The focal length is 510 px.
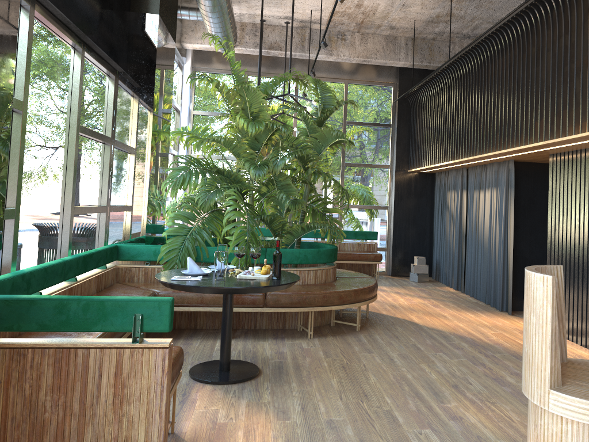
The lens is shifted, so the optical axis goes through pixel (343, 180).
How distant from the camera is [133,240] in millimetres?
5297

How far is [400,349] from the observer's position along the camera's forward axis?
4.83m

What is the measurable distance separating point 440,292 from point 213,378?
16.8 feet

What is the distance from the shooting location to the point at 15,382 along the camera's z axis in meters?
2.36

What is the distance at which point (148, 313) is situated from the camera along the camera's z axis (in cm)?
249

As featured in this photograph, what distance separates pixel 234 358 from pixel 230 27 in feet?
14.0

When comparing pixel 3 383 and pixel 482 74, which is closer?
pixel 3 383

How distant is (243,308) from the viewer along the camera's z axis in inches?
191

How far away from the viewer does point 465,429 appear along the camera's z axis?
3.12 metres

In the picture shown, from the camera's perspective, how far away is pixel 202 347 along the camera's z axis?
4.62 meters

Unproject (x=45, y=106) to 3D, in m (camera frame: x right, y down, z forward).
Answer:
(-2.22, -0.55, 3.80)

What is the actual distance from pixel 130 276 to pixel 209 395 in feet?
7.06

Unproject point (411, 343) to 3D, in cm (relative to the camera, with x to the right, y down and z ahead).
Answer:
(68, 161, 505)

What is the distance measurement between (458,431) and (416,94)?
7.14 meters

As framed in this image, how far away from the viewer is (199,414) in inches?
125

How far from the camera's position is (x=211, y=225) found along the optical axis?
5528mm

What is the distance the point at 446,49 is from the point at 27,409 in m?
8.59

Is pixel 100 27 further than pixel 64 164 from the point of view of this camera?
Yes

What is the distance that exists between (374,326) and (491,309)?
2084 millimetres

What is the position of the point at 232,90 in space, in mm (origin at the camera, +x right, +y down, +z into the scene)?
(-1254, -1014, 5755)

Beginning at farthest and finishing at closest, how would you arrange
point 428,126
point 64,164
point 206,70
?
point 206,70
point 428,126
point 64,164

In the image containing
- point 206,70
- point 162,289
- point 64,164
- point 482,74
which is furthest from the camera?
point 206,70

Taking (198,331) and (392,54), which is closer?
(198,331)
